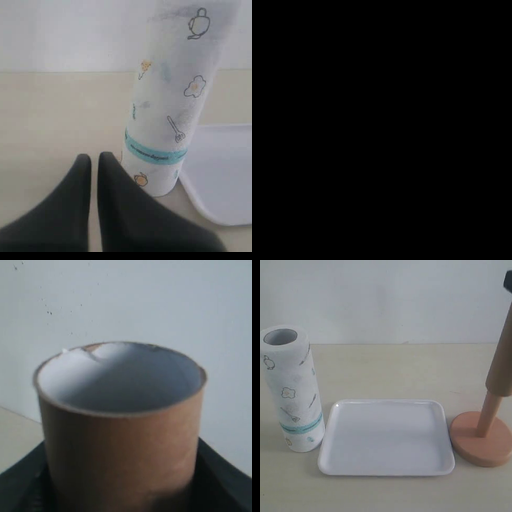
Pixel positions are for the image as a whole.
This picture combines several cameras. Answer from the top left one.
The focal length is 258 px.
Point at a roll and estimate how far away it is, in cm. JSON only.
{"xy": [166, 110], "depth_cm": 26.9}
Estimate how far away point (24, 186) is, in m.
0.353
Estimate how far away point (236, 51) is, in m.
0.700
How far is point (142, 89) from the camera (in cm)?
27.7
